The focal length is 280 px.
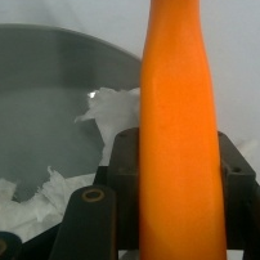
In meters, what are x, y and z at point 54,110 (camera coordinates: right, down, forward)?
(-0.045, -0.012, 0.173)

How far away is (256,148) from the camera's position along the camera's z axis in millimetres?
166

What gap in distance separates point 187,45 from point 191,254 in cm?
6.2

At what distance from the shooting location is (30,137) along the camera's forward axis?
16.5cm

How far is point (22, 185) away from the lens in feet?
0.491

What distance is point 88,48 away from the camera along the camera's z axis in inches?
7.58

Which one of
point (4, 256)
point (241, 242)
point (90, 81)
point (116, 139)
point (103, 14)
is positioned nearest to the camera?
point (4, 256)

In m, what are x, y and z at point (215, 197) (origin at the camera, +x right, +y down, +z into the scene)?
(0.023, 0.018, 0.074)

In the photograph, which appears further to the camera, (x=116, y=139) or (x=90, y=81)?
(x=90, y=81)

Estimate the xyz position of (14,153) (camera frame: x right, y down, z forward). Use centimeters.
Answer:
(-6.4, 1.3, 16.0)

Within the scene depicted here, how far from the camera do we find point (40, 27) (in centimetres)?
19.8

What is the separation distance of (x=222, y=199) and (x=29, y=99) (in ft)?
0.453

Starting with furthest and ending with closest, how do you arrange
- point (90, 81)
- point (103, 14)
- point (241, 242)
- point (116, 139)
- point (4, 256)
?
point (103, 14)
point (90, 81)
point (116, 139)
point (241, 242)
point (4, 256)

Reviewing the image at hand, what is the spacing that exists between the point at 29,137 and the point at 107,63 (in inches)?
2.72

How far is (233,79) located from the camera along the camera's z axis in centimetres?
18.6

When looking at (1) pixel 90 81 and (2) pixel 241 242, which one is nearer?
(2) pixel 241 242

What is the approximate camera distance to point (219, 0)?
0.216 m

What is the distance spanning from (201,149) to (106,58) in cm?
12.9

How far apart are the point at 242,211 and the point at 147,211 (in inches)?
1.06

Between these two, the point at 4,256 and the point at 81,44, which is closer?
the point at 4,256

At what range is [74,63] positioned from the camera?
187mm

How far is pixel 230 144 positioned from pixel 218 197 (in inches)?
0.92

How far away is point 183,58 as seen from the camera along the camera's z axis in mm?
88
